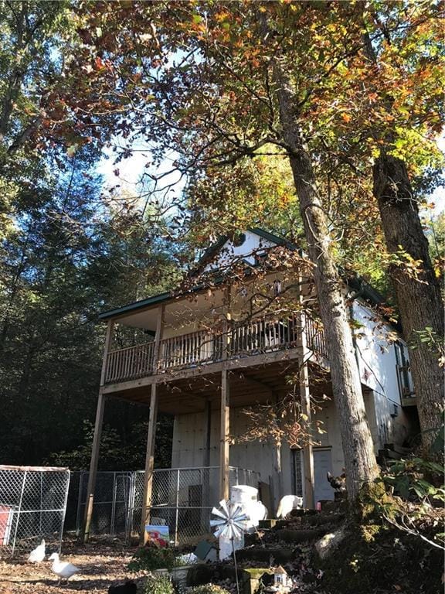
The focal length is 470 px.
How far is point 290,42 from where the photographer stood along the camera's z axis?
6.64m

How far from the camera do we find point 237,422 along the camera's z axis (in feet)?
50.1

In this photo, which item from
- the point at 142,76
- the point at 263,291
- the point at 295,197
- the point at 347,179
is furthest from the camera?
the point at 295,197

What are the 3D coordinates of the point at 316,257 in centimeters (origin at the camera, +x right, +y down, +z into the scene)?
(133, -55, 668)

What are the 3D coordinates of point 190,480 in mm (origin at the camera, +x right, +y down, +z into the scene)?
(-1027, 5875, 15047)

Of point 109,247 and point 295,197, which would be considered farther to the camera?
point 109,247

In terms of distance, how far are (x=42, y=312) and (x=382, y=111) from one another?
1858cm

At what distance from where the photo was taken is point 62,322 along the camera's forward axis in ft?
74.1

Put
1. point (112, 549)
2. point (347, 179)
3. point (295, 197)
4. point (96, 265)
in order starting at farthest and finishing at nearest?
point (96, 265), point (295, 197), point (112, 549), point (347, 179)

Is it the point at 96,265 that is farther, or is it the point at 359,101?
the point at 96,265

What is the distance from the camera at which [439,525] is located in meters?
4.91

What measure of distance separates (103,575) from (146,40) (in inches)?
328

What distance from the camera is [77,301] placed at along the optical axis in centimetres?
2253

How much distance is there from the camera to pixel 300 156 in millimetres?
7297

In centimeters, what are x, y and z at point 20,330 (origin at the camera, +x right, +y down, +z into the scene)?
(-939, 156, 2184)

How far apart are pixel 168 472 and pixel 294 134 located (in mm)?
12848

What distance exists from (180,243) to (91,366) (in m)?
15.5

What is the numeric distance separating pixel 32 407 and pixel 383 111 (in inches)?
752

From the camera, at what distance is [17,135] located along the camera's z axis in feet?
65.6

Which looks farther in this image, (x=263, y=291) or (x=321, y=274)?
(x=263, y=291)

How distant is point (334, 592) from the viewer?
5004 mm

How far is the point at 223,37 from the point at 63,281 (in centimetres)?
1937

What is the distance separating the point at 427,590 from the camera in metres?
4.66
